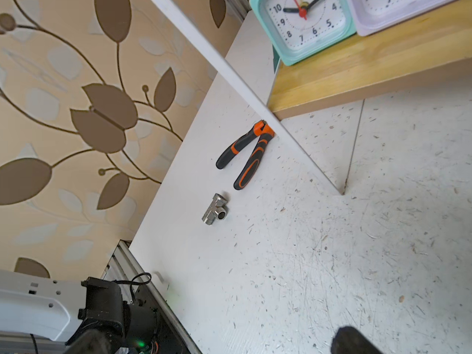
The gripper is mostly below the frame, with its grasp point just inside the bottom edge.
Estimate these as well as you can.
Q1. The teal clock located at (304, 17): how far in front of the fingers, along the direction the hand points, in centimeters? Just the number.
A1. 13.8

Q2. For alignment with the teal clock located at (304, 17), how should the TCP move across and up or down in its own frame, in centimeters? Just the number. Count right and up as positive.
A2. 5.7, 11.8

